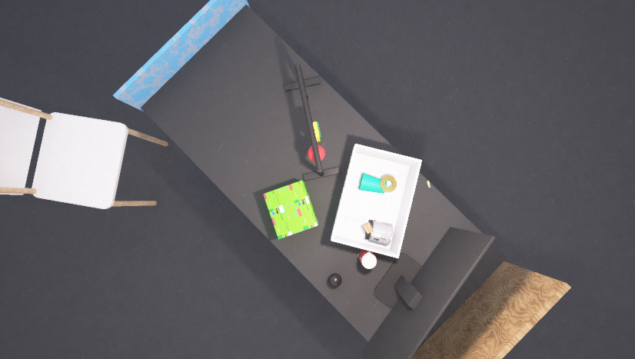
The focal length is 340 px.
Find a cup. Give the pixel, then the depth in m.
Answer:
(370, 184), 1.398 m

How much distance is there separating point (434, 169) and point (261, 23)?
1.29 m

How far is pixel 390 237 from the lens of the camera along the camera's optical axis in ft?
4.47

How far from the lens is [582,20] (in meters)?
2.13

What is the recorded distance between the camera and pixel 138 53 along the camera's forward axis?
7.359ft

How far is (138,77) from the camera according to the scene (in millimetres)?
1383

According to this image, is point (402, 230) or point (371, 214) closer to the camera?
point (402, 230)

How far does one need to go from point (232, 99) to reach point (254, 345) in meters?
1.47

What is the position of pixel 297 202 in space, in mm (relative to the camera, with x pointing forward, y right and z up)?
(1383, -78, -94)

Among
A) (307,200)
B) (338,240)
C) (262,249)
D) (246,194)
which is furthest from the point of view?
(262,249)

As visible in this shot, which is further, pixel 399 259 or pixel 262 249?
pixel 262 249

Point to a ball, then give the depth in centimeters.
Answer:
[334,280], 139.7 centimeters

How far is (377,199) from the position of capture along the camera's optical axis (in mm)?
1464

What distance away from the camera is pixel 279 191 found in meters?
1.39

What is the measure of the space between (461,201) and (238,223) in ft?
4.52

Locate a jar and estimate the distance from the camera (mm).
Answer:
(380, 232), 1366 mm

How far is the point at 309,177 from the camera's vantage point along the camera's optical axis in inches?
58.00

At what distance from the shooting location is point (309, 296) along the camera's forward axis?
2096 mm

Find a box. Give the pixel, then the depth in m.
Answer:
(290,209), 1.383 m

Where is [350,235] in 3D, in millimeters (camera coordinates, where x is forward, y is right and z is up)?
(1459, 143, -239)

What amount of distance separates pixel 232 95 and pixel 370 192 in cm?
73.8
